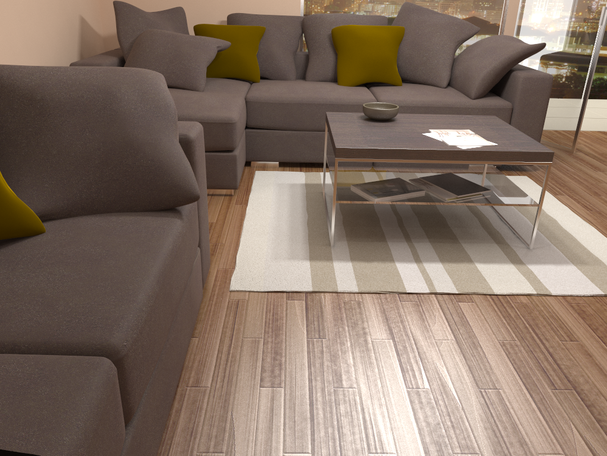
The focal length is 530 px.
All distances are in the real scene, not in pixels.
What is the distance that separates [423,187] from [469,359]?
1200 millimetres

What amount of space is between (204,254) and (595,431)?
158 centimetres

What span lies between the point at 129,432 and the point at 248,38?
12.7 feet

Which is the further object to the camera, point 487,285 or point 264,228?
point 264,228

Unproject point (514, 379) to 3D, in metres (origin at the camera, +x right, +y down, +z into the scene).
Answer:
(0.77, 0.55, 1.91)

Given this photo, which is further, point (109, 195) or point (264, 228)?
point (264, 228)

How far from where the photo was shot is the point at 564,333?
2.18 metres

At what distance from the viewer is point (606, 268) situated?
271 centimetres

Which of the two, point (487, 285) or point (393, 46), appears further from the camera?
point (393, 46)

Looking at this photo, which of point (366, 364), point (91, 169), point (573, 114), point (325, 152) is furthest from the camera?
point (573, 114)

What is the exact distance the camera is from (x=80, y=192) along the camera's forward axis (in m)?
1.70

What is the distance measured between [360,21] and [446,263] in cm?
276

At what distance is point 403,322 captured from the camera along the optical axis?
87.5 inches

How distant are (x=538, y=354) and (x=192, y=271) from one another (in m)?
1.38

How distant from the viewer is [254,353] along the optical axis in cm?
201

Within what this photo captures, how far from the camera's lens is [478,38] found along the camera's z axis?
5.17 meters

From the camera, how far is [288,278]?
2.52 meters

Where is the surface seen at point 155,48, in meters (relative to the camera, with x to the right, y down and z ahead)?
(-1.10, -1.32, 3.89)

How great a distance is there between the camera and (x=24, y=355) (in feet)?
3.61

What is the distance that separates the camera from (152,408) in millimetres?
1420

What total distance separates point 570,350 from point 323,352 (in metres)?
0.98

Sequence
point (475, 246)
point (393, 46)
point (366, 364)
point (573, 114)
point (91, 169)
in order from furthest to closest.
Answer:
point (573, 114), point (393, 46), point (475, 246), point (366, 364), point (91, 169)

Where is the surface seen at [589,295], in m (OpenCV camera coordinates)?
(1.34, 0.32, 2.46)
